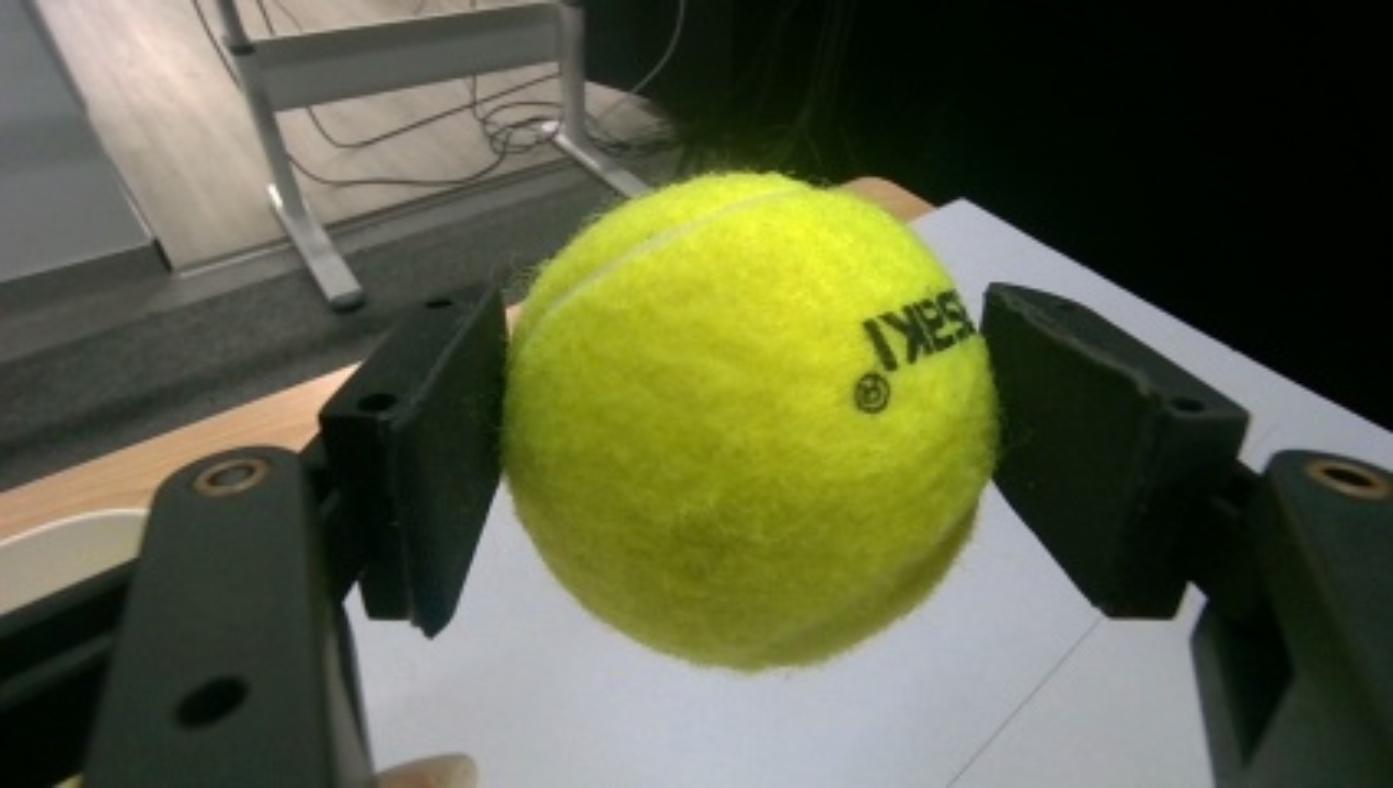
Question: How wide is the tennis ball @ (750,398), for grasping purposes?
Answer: around 0.069 metres

